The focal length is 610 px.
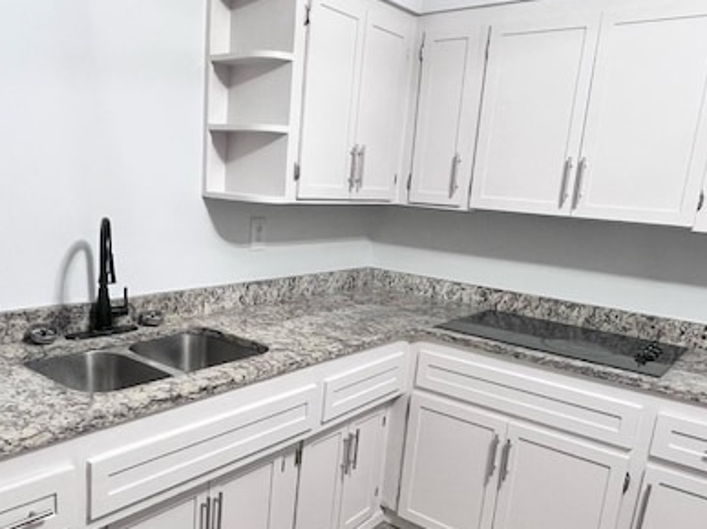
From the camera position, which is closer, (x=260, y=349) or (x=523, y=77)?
(x=260, y=349)

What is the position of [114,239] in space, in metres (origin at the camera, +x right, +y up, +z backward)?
(-0.81, 0.08, -2.01)

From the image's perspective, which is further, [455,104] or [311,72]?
[455,104]

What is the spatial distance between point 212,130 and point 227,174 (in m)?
0.18

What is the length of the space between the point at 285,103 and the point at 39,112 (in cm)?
83

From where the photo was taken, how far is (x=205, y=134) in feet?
7.50

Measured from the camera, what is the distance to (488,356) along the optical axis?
7.51 ft

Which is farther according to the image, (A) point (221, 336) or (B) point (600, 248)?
(B) point (600, 248)

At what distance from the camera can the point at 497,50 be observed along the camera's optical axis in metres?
2.60

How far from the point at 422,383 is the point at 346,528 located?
64 cm

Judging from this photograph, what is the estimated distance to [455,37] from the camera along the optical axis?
271cm

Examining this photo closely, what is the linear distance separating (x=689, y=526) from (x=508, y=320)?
3.37 ft

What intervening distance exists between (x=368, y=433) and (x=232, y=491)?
0.73 m

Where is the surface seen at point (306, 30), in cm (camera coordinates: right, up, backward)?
(-17, 82, -222)

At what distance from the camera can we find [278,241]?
269 cm

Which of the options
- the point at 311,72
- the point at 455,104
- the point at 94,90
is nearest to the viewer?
the point at 94,90

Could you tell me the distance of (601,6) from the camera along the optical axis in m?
2.39

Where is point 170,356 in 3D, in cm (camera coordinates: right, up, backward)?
(-64, -32, -207)

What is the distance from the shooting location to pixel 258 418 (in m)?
1.76

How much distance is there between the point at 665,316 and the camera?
252cm

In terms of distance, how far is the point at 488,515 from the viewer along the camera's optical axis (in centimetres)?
229

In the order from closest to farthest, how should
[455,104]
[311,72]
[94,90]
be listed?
[94,90] < [311,72] < [455,104]

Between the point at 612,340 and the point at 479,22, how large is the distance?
1.39 m
